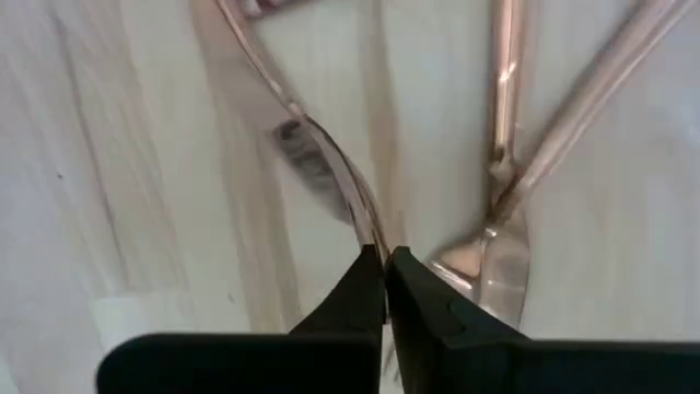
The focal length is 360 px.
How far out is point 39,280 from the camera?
0.500ft

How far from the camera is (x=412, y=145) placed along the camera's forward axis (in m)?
0.137

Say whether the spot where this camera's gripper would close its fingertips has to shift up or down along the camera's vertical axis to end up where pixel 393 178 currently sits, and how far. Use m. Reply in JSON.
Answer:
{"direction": "up", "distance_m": 0.027}

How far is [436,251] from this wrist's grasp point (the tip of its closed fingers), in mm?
44

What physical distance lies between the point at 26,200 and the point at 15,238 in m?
0.018

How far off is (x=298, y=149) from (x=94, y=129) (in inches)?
3.16

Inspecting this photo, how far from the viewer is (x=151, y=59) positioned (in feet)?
0.428

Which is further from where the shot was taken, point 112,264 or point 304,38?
point 112,264

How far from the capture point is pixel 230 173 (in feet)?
0.460

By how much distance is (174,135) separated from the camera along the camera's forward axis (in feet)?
0.449

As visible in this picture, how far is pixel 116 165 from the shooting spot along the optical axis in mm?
140

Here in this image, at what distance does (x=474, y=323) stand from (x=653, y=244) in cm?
13.3

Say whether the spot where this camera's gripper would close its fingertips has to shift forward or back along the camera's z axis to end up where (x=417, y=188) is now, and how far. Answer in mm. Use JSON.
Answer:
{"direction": "forward", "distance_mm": 31}

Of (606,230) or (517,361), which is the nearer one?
(517,361)

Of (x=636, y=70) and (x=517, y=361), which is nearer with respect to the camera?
(x=517, y=361)

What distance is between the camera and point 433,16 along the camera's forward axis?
0.413ft

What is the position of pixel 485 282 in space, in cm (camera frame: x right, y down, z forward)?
(5.4, 3.4, 14.4)

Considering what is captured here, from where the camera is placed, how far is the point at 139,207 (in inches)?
5.67

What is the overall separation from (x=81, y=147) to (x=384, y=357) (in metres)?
0.151

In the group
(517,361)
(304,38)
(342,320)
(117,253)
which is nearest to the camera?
(517,361)

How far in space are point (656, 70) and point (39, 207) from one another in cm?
24.7

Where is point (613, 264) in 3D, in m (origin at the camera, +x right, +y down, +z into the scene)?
(0.109, 0.027, 0.147)

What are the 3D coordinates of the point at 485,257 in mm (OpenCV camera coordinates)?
(53, 24, 142)

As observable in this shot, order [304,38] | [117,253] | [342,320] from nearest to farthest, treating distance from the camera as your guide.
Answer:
[342,320]
[304,38]
[117,253]

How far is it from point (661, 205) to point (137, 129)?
0.210 meters

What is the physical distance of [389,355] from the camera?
6.02 inches

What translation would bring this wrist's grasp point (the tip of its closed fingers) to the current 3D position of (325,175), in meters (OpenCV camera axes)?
(-0.021, -0.028, 0.030)
